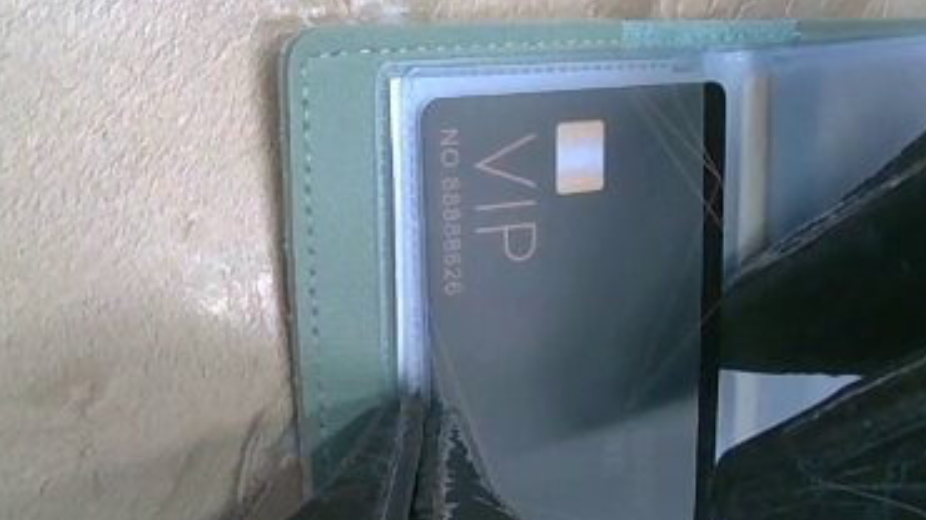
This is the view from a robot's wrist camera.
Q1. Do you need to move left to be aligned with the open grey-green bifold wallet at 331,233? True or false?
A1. True

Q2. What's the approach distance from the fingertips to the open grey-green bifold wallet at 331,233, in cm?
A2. 1.4 centimeters

